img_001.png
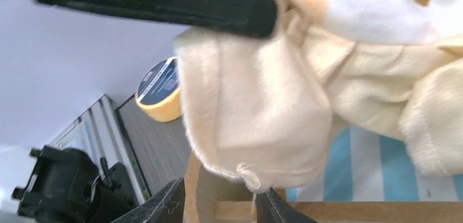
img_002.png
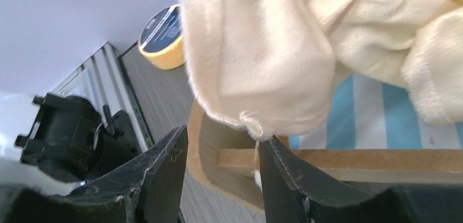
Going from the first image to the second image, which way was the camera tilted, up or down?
Down.
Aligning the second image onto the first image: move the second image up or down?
Down.
